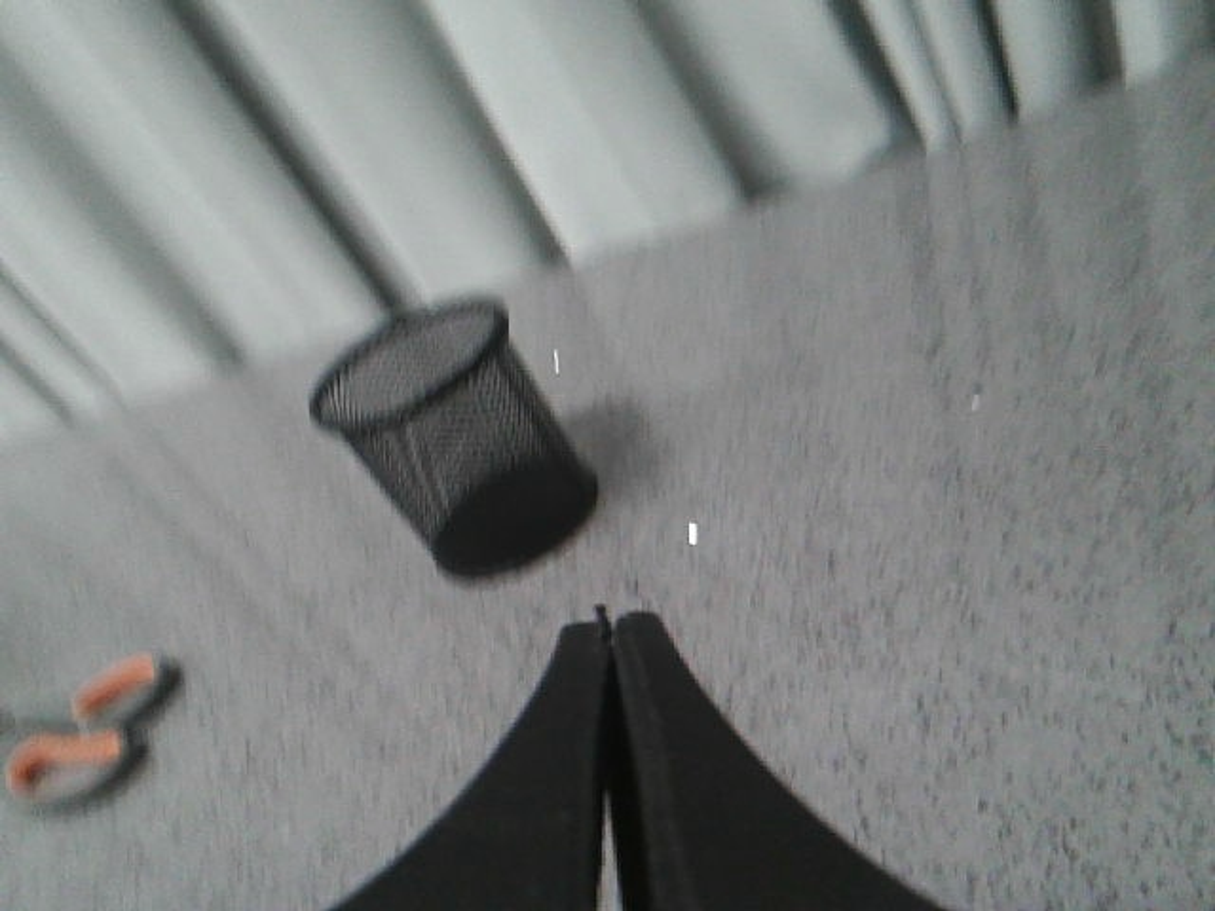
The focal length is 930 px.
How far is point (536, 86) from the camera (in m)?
0.586
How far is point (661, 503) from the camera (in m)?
0.392
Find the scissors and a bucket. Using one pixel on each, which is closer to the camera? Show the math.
Scissors: at (86, 737), depth ≈ 42.5 cm
Bucket: at (452, 462), depth ≈ 36.5 cm
Depths: 36.5 < 42.5
Answer: bucket
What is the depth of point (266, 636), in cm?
43.7
